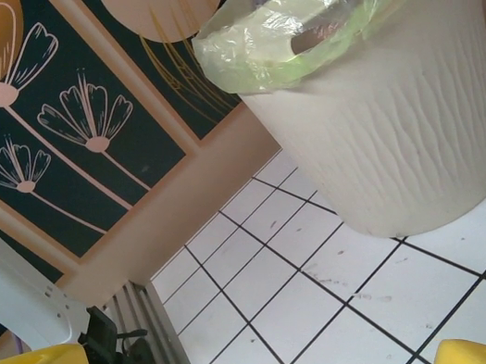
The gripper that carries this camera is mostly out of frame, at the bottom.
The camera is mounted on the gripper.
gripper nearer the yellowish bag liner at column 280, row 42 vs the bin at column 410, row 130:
The yellowish bag liner
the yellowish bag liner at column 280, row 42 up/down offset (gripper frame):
Up 7.4 cm
